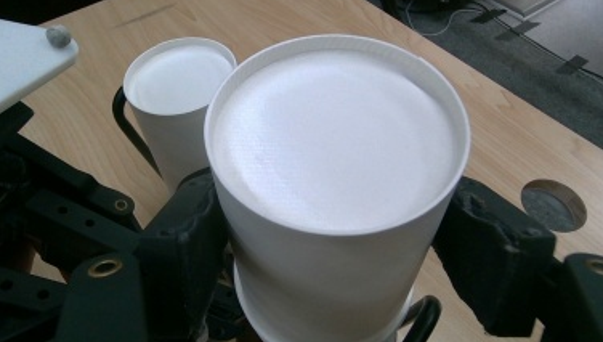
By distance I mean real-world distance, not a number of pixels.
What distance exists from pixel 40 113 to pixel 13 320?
13.18 inches

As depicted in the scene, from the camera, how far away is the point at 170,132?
0.520ft

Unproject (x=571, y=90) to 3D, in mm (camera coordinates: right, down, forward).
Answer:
(970, -287, 1248)

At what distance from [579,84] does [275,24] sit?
1343 millimetres

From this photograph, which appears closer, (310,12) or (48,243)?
(48,243)

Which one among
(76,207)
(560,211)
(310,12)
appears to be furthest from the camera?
(310,12)

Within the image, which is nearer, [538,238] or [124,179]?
[538,238]

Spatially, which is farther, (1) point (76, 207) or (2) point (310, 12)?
(2) point (310, 12)

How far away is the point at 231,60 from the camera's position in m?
0.173

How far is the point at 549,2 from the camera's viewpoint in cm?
154.1

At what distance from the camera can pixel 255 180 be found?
0.235 ft

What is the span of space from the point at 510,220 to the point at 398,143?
0.091 feet

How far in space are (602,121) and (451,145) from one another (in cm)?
147.5

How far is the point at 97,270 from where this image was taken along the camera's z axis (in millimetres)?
64

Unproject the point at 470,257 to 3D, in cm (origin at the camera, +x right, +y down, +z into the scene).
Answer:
(3.8, 2.0, 7.8)

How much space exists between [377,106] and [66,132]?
0.368 metres

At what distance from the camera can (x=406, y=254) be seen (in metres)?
0.072

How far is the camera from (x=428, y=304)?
0.357ft

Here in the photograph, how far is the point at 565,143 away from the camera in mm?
318

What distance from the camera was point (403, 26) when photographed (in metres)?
0.424

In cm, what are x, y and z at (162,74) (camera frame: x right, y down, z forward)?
(-6.7, -4.6, 16.8)

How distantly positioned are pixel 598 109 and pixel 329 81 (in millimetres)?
1515

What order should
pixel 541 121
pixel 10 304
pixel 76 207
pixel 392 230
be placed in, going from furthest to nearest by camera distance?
pixel 541 121 → pixel 76 207 → pixel 10 304 → pixel 392 230
